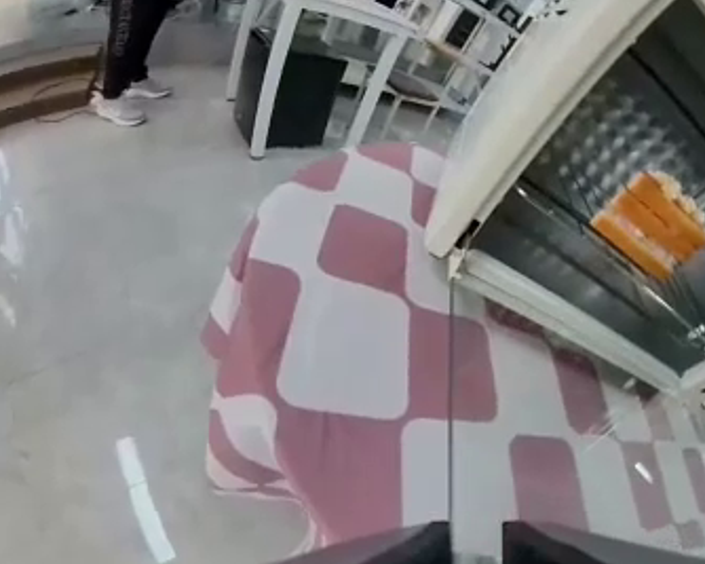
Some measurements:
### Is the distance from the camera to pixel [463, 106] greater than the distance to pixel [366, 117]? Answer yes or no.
Yes

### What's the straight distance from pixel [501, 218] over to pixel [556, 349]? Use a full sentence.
Pixel [501, 218] and pixel [556, 349] are 13.0 centimeters apart.

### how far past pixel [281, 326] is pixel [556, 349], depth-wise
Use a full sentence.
From the viewpoint, pixel [556, 349] is farther than pixel [281, 326] by approximately 5.1 centimeters.

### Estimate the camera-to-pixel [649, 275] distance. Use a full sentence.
From where the picture was taken, pixel [649, 275] is about 20.9 centimeters away.

